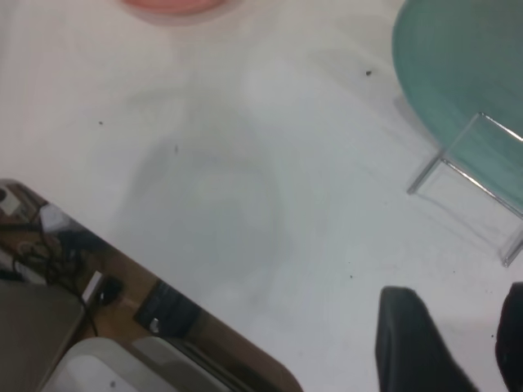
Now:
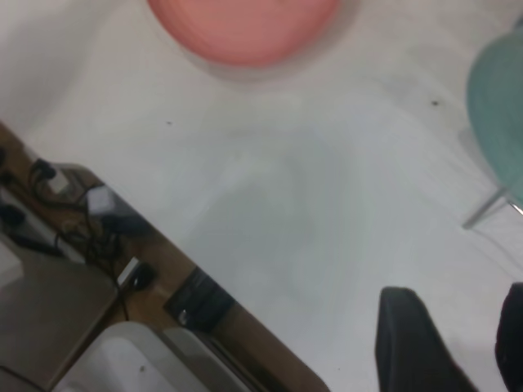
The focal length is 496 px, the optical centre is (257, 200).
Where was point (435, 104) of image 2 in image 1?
[368, 74]
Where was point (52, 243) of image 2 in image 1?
[10, 268]
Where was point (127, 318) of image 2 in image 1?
[96, 333]
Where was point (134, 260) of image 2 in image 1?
[97, 274]
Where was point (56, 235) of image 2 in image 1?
[13, 259]
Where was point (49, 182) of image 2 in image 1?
[1, 204]
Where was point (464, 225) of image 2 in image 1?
[408, 191]
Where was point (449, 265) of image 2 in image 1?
[398, 233]
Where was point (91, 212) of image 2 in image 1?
[46, 230]
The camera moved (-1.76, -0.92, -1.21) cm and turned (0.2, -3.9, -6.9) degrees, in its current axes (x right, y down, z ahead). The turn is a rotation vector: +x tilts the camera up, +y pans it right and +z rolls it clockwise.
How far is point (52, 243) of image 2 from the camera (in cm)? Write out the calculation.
In image 1: (10, 268)
Lens distortion: small
Without the rotation = (10, 268) rotated by (-0.2, 3.9, 6.9) degrees = (44, 240)
Parallax in x = 44 − 52 = -8 px, too small to triangulate
Depth by eye ≈ 147.1 cm
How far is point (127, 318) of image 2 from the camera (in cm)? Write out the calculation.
In image 1: (96, 333)
Lens distortion: small
Without the rotation = (96, 333) rotated by (-0.2, 3.9, 6.9) degrees = (118, 314)
Parallax in x = 118 − 127 = -9 px, too small to triangulate
Depth by eye ≈ 140.3 cm
